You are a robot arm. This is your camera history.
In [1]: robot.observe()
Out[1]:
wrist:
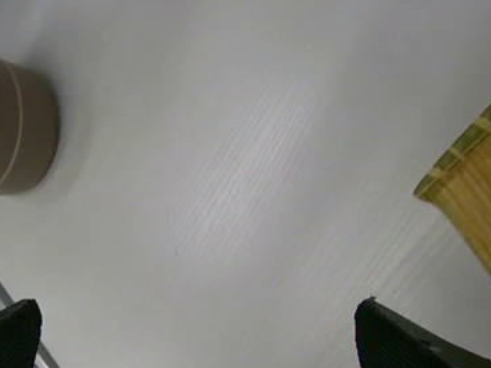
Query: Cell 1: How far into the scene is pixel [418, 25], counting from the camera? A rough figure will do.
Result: Approx. 29 centimeters.
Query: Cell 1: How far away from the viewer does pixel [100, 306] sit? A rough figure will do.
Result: Approx. 40 centimeters.
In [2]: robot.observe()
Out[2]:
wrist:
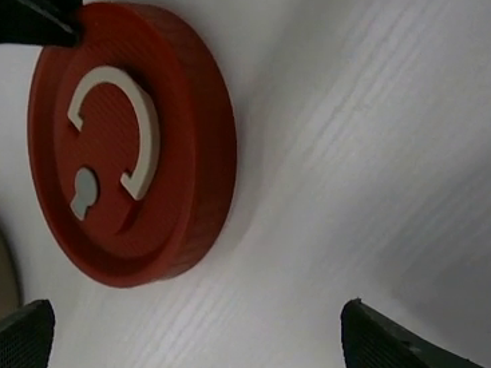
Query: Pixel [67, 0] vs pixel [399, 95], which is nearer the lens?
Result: Pixel [399, 95].
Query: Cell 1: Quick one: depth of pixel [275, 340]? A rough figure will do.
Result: Approx. 32 centimeters.
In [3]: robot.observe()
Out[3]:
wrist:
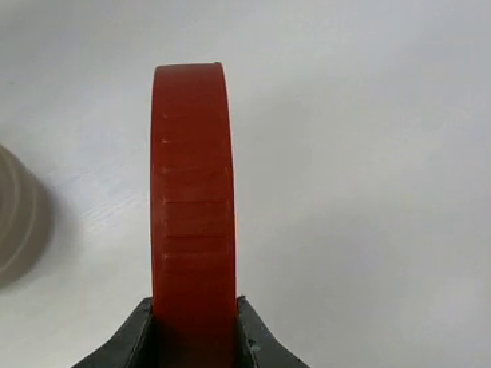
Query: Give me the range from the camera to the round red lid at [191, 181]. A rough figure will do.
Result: Approx. 12 centimeters.
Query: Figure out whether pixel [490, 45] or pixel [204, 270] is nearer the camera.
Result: Pixel [204, 270].
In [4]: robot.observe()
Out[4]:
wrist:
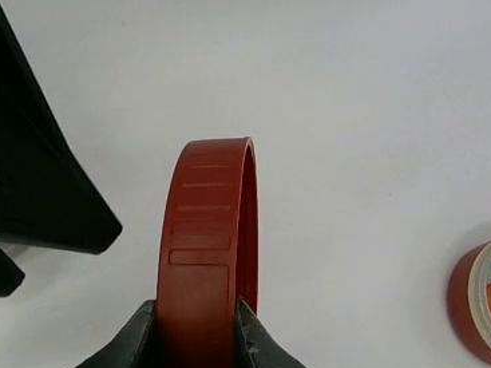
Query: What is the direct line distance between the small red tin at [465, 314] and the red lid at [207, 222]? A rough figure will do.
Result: Approx. 37 centimeters.
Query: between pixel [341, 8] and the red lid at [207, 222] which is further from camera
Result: Pixel [341, 8].
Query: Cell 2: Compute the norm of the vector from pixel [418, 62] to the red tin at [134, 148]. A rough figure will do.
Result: Approx. 11 centimeters.
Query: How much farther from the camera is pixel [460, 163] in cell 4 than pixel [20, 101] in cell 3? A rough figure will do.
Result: 7 centimeters.
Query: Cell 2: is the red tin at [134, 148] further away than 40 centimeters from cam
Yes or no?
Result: No.
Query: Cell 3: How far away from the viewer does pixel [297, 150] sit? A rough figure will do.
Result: Approx. 42 centimeters.
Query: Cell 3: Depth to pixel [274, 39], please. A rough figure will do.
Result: Approx. 46 centimeters.
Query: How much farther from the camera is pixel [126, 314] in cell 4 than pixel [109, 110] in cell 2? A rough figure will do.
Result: 20 centimeters.
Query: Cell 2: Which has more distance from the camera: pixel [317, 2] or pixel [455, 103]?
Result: Pixel [317, 2].
